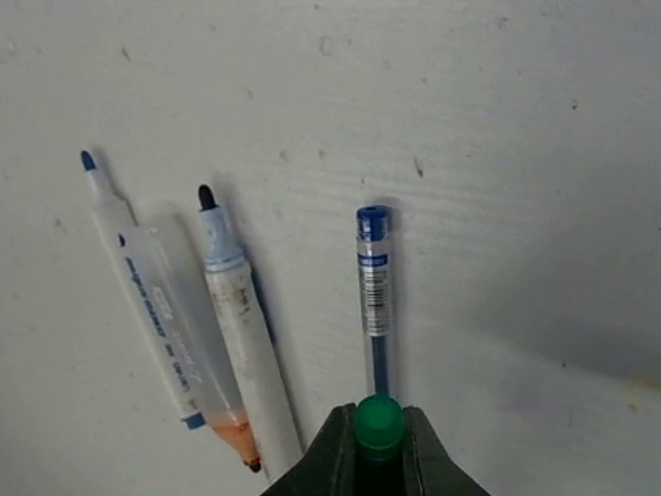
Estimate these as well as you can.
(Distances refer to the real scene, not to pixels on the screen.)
d(the spot at pixel (48, 291), the spot at pixel (332, 249)) - 16.2 cm
camera depth of the spot at pixel (332, 249) - 18.5 cm
distance from camera to the spot at pixel (571, 24) - 12.8 cm
which nearer the spot at pixel (10, 19) vs the spot at pixel (48, 291) - the spot at pixel (10, 19)
Euclidean distance the spot at pixel (599, 294) to the spot at pixel (10, 19) - 21.6 cm
the spot at pixel (605, 20) distance to camera - 12.4 cm
the spot at pixel (81, 157) depth - 22.5 cm
the spot at pixel (599, 294) depth from viewpoint - 14.4 cm
